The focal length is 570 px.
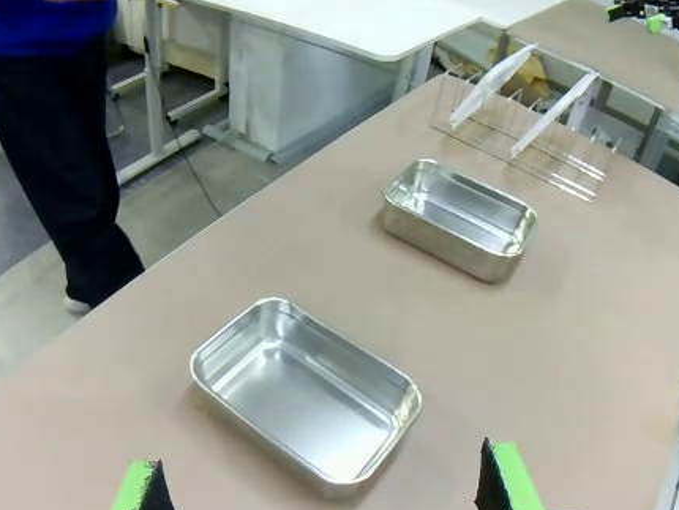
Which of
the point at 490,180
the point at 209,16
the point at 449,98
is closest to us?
the point at 490,180

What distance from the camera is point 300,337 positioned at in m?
0.551

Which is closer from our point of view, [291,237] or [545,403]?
[545,403]

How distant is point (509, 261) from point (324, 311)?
22.2 centimetres

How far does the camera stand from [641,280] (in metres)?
0.740

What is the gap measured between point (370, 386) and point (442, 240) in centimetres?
23.1

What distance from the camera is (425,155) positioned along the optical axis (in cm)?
89.0

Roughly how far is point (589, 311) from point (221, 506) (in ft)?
1.634

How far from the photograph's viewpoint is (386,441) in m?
0.494

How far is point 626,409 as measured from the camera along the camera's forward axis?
0.569 metres

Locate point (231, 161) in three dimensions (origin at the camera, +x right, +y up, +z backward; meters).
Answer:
(-0.451, 0.395, -2.363)

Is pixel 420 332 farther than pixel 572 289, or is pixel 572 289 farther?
pixel 572 289

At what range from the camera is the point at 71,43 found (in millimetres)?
936

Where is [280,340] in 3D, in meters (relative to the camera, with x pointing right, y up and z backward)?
(-0.059, -0.085, -0.564)

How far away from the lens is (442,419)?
0.534 m

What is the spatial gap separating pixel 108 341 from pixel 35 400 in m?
0.097

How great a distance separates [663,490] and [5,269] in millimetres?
1956

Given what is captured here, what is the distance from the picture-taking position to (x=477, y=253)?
2.159 feet

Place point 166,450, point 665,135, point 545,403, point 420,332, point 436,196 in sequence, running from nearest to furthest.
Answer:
point 166,450
point 545,403
point 420,332
point 436,196
point 665,135

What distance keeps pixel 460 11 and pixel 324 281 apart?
1.197 meters

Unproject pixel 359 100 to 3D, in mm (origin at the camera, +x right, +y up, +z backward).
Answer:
(107, 806, -2916)

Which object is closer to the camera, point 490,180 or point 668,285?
point 668,285

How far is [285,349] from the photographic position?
1.846ft
